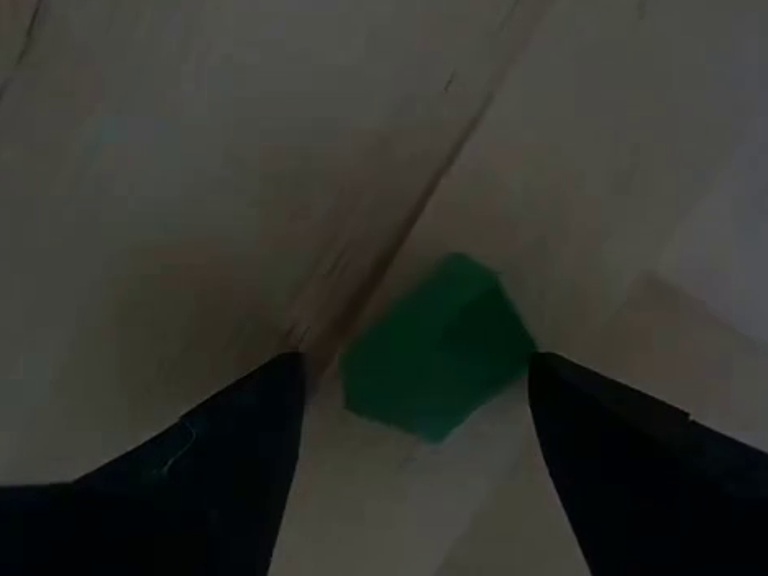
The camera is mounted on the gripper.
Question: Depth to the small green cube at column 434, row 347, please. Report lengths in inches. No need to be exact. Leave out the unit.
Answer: 4

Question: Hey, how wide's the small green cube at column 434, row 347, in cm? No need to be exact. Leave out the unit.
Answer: 4

